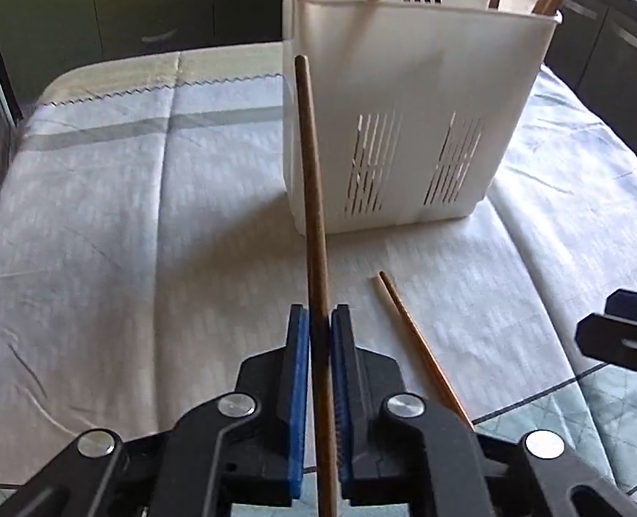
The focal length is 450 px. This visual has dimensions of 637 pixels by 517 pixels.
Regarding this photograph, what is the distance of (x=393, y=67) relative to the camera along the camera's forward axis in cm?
19.3

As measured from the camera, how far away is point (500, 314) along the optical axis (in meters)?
0.262

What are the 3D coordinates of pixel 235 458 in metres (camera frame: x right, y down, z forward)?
(-0.015, 0.037, 0.076)

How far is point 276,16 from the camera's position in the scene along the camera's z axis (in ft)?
5.664

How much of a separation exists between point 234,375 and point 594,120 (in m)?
0.443

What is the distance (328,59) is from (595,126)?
1.216 ft

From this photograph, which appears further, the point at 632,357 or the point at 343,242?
the point at 343,242

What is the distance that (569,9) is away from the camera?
0.742 m

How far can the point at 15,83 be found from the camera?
133.9cm

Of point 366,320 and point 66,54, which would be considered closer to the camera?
point 366,320

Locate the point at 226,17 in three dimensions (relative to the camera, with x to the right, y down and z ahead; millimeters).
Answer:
(-382, -982, 1620)

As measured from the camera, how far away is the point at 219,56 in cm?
43.1

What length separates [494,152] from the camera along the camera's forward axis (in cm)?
25.7

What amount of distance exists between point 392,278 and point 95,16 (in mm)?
1634

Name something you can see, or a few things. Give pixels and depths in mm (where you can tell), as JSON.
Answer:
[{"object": "table", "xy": [101, 243], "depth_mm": 274}, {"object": "brown chopstick", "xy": [313, 198]}, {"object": "white slotted utensil holder", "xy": [408, 99], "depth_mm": 211}]

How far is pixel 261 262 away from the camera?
10.85 inches

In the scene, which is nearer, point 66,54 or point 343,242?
point 343,242

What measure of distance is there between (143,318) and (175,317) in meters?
0.020
